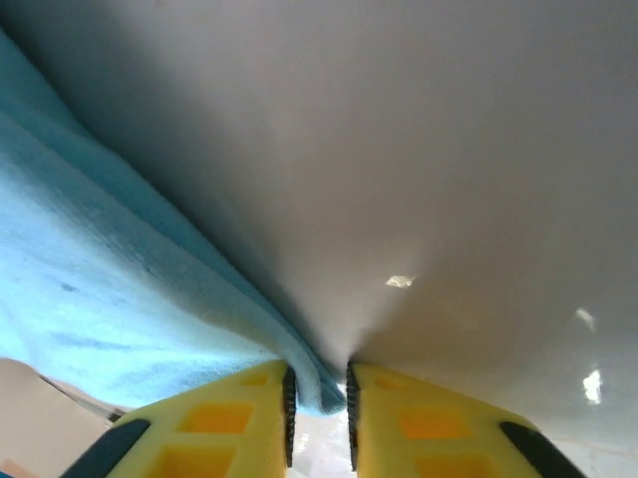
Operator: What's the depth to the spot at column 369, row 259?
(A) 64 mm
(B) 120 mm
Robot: (A) 64 mm
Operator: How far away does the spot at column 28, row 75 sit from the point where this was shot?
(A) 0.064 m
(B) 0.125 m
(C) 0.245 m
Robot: (A) 0.064 m
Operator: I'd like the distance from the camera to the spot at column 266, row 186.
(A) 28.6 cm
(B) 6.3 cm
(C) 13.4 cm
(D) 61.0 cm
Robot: (B) 6.3 cm
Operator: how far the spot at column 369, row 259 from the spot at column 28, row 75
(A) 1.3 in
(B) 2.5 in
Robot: (B) 2.5 in
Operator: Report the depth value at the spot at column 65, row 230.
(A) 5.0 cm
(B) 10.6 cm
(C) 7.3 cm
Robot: (C) 7.3 cm
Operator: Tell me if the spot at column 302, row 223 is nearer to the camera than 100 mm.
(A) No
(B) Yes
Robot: (B) Yes
